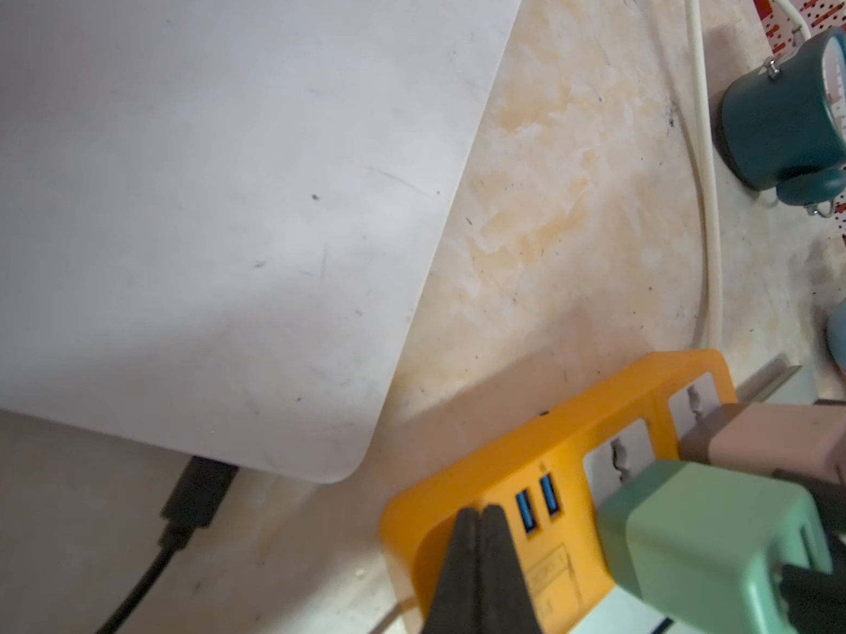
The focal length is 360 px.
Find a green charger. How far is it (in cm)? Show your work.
Position in the image: (700, 530)
Opposite edges: (677, 620), (745, 473)
Apparent span = √((745 − 677)² + (620 − 473)²) = 162 px
Actual span ≈ 4.3 cm
Depth = focal length × actual span ÷ apparent span = 360 × 4.3 ÷ 162 = 9.6 cm
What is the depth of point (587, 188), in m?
0.184
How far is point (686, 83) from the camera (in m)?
0.247
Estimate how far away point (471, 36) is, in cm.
14.3
